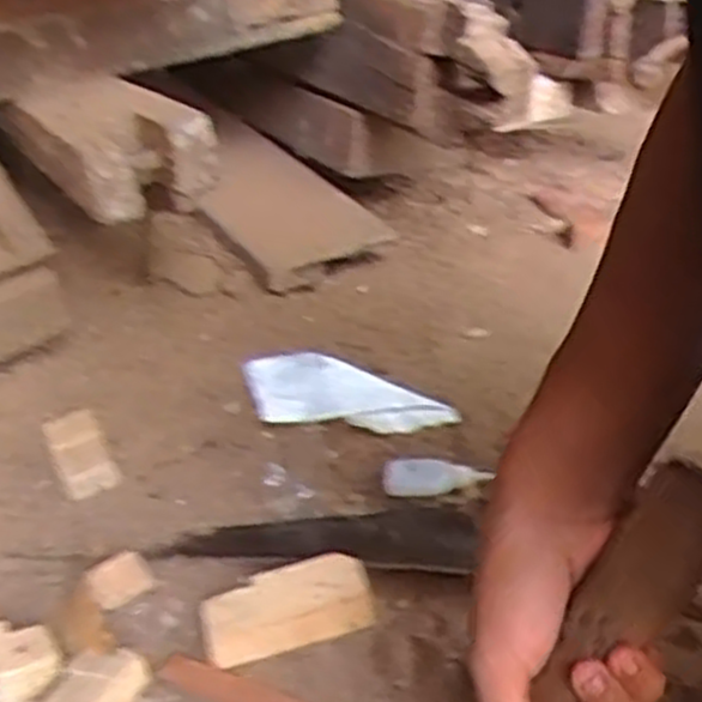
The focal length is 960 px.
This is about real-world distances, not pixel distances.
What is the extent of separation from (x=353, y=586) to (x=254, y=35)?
56.8 centimetres

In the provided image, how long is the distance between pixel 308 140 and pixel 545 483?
829 mm

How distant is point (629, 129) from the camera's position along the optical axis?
1.417 meters

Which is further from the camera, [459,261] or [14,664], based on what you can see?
[459,261]

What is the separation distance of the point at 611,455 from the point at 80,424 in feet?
1.577

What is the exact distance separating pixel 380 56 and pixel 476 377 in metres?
0.467

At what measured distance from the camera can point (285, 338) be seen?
921 millimetres

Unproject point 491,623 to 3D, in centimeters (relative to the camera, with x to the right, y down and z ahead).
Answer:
(5.6, 10.8, 38.4)

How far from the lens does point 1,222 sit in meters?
0.959

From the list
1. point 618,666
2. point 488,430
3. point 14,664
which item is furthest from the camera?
point 488,430

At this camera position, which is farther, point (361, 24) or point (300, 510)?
point (361, 24)

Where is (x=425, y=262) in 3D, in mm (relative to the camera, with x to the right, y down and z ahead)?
(82, -96, 1040)

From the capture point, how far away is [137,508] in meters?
0.730

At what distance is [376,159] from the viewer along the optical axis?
1.028 metres

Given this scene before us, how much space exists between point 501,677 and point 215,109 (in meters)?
0.768

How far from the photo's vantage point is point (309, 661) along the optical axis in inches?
23.81

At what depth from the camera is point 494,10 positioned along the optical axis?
0.839m

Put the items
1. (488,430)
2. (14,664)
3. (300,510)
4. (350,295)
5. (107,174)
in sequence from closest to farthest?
(14,664) < (107,174) < (300,510) < (488,430) < (350,295)

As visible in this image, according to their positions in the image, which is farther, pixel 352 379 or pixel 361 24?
pixel 361 24

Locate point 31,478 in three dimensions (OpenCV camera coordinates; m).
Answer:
(-0.248, 0.099, 0.744)

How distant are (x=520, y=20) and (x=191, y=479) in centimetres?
50.7

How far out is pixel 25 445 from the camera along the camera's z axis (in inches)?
30.33

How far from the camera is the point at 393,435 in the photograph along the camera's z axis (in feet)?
2.648
